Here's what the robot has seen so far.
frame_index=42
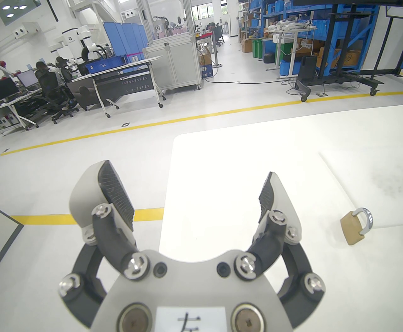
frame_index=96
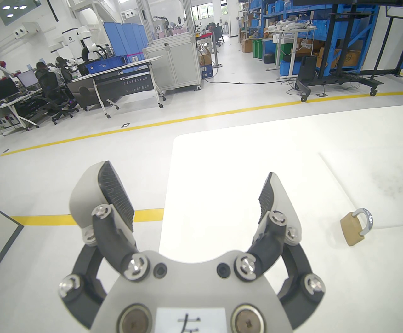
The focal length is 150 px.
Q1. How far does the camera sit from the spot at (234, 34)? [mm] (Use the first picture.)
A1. about 5937 mm

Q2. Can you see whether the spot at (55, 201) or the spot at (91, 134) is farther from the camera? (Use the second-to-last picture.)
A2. the spot at (91, 134)

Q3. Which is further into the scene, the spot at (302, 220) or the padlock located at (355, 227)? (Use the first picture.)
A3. the spot at (302, 220)

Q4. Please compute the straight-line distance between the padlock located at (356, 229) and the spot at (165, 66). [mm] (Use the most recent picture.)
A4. about 3352 mm

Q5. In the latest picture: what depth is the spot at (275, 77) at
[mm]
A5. about 2748 mm

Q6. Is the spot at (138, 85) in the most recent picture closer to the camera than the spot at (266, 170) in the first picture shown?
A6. no

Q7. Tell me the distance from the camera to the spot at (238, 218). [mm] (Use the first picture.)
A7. about 291 mm

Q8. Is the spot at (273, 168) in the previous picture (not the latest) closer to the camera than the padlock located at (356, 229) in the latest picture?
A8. no

